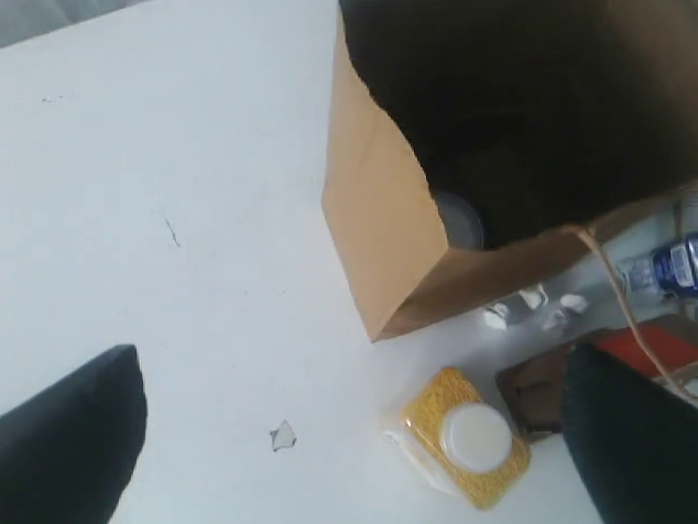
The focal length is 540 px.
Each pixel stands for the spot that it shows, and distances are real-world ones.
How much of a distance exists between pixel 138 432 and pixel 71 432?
26 mm

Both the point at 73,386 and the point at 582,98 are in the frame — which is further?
the point at 582,98

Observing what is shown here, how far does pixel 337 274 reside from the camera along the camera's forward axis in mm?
518

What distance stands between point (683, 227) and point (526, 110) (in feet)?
0.690

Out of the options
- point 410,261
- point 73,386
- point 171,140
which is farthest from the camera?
point 171,140

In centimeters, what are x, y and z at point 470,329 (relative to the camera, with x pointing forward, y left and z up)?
(51.0, -11.3, -6.3)

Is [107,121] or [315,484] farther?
[107,121]

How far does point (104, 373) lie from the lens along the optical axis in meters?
0.103

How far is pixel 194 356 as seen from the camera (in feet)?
1.591

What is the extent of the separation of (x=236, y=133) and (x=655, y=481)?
52.3 cm

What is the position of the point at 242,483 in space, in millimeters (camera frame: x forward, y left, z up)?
(456, 87, -181)

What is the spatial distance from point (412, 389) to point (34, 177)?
411 mm

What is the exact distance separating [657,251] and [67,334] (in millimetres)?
518

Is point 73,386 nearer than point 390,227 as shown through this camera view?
Yes

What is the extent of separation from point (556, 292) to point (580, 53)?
8.59 inches

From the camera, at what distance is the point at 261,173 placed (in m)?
0.544

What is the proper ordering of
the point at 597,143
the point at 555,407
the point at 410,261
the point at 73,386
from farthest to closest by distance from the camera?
the point at 597,143, the point at 555,407, the point at 410,261, the point at 73,386

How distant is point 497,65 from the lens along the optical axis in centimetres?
42.9

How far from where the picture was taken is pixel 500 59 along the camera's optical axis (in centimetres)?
42.2

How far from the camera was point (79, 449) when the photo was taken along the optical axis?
9.6 centimetres

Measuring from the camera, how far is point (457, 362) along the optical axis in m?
0.500

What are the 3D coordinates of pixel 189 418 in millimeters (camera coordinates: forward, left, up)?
(469, 135, -133)

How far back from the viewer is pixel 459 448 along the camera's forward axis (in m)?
0.324
